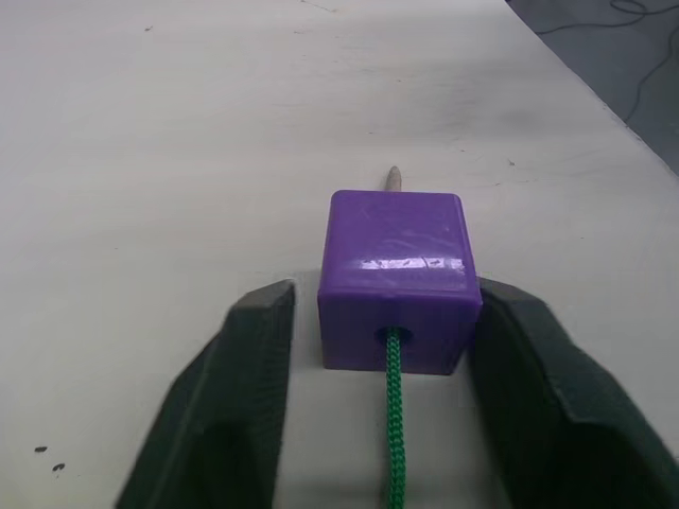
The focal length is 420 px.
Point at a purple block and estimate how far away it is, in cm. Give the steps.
Position in the image: (397, 259)
Endpoints: (321, 279), (478, 285)
Size in pixels = sqrt((478 - 321)^2 + (285 - 279)^2) = 157 px
True size ≈ 2.9 cm
Distance = focal length * true size / size in pixels = 420 * 2.9 / 157 = 7.8 cm
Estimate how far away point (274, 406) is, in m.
0.078
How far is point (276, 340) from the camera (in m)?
0.082
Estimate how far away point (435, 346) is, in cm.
8.3
